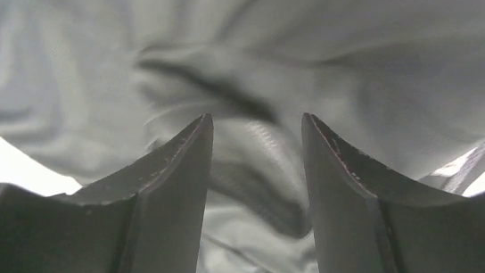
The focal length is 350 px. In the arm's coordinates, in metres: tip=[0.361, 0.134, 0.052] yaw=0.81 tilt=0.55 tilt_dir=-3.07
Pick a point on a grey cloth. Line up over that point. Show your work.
Grey cloth: pixel (146, 0)
Where the gripper would land: (278, 96)
Error right in the image: about -0.081 m
Error up in the image: about 0.037 m
Image right, in the arm's axes = (cos(yaw), sin(yaw)) = (cos(0.81), sin(0.81)) = (0.689, 0.724)
Image up, in the arm's axes = (-sin(yaw), cos(yaw)) = (-0.724, 0.689)
Move = error right * image right + error up * image up = -0.081 * (0.689, 0.724) + 0.037 * (-0.724, 0.689) = (-0.083, -0.033) m
New position = tip + move = (0.361, 0.134) + (-0.083, -0.033) = (0.278, 0.101) m
Length of the move = sqrt((-0.083)^2 + (-0.033)^2) = 0.089 m
Lined up before the move (within 0.02 m)? 0.089 >= 0.02, so no
